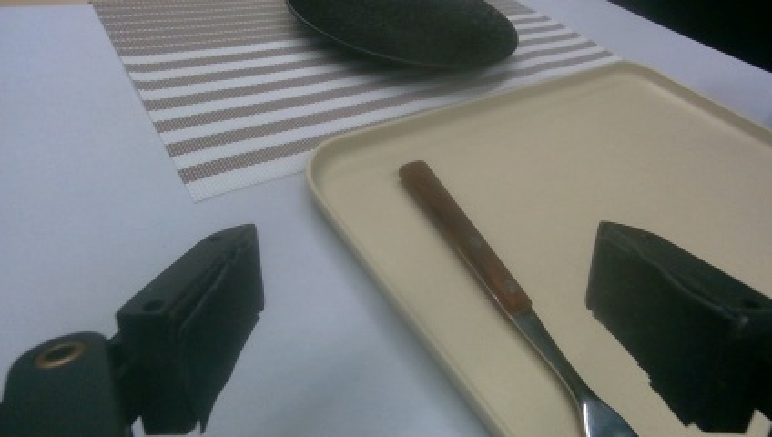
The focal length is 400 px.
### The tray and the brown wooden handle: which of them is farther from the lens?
the tray

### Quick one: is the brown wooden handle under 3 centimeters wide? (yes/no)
yes

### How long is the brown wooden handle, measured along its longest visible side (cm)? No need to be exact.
roughly 10 centimeters

